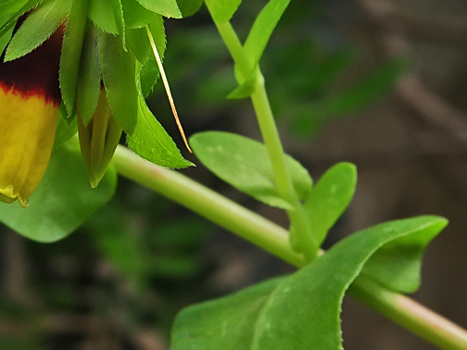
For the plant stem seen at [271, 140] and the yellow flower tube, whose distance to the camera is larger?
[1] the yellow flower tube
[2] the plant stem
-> 2
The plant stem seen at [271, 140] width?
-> 0.2 cm
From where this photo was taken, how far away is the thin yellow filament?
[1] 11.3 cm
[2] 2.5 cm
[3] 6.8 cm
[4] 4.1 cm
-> 1
